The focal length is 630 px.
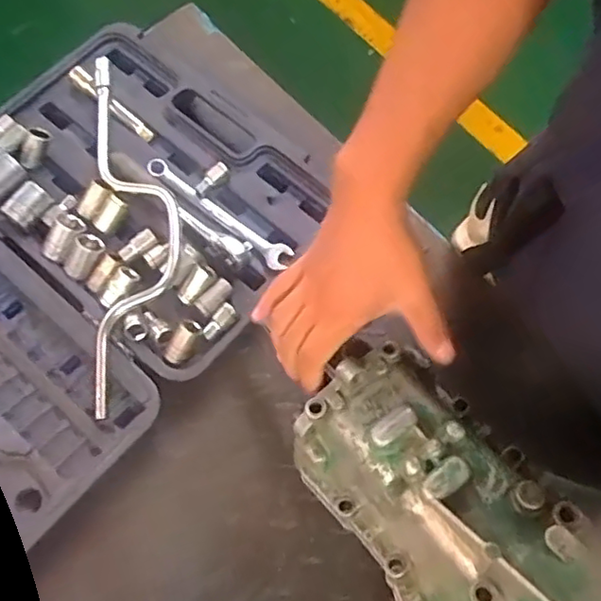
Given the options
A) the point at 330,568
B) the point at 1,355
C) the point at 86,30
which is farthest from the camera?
the point at 86,30

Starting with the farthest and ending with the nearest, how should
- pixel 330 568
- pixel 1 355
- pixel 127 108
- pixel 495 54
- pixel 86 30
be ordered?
pixel 86 30 > pixel 127 108 > pixel 1 355 > pixel 330 568 > pixel 495 54

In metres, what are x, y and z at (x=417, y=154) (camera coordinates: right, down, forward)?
(0.075, -0.094, 0.403)

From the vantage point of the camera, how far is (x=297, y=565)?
1.892 feet

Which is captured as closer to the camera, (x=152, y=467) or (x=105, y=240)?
(x=152, y=467)

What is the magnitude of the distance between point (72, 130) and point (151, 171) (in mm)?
132

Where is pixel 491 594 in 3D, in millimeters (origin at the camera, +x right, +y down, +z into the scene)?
(111, 171, 363)

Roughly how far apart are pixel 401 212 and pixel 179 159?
38.5cm

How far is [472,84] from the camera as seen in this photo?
39.4 cm

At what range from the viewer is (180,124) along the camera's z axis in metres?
0.733

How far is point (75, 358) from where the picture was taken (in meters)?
0.630

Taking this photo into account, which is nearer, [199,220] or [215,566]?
[215,566]

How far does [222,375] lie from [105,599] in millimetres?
229

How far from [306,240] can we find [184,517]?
30.5 cm

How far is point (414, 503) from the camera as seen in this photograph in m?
0.406

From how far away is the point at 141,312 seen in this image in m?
0.622

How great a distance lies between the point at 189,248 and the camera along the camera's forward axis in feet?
2.089

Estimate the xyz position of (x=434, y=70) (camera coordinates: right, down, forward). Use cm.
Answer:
(8.3, -14.3, 38.9)

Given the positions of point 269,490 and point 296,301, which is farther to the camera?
point 269,490

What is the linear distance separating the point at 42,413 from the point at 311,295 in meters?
0.326

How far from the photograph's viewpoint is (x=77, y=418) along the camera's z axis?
0.607 metres

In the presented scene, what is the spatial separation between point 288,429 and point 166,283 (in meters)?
0.189

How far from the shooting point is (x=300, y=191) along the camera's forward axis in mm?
690
